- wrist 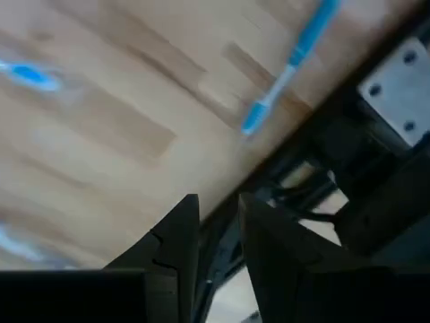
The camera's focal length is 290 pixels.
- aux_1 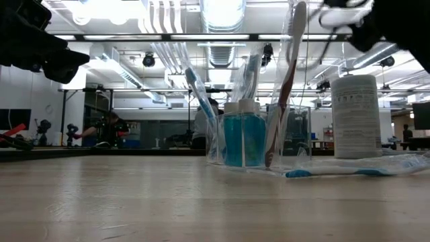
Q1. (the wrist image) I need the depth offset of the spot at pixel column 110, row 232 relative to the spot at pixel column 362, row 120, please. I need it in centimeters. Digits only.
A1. 8.2

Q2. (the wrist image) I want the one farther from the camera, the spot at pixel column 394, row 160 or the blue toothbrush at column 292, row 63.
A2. blue toothbrush at column 292, row 63

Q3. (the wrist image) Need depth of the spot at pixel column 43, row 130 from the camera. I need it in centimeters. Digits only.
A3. 23.1

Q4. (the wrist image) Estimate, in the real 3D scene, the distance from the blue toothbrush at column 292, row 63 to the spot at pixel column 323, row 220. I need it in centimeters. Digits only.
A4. 15.0

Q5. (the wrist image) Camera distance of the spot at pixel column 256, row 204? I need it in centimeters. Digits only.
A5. 9.6

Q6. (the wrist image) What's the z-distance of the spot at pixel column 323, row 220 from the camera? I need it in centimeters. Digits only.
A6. 28.5

